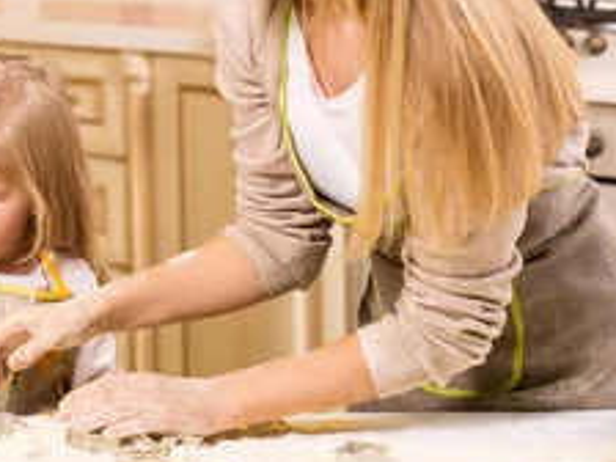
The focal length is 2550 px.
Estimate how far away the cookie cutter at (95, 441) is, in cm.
227.7
